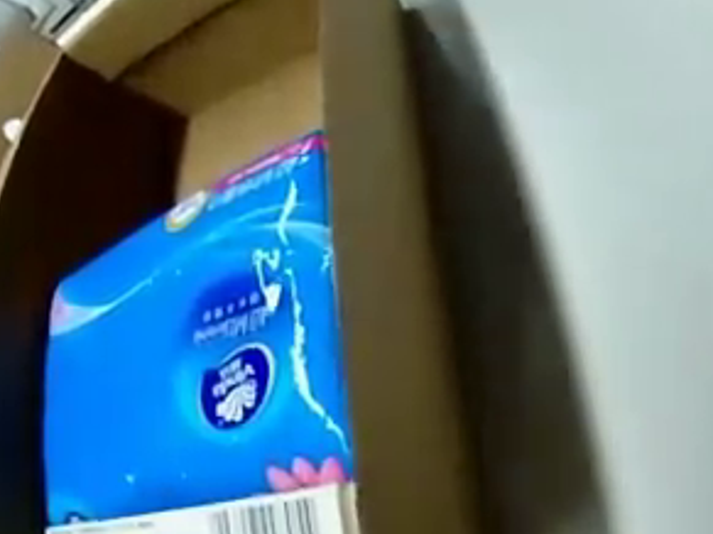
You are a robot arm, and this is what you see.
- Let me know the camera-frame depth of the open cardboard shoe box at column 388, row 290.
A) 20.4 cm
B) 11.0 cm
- B
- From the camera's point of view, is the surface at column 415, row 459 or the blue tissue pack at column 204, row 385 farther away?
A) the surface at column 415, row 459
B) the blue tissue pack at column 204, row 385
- B
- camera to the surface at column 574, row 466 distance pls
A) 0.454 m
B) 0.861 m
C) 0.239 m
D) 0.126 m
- D
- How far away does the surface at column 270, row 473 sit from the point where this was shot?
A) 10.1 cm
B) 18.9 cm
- A
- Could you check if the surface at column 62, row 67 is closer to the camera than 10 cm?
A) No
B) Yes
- A
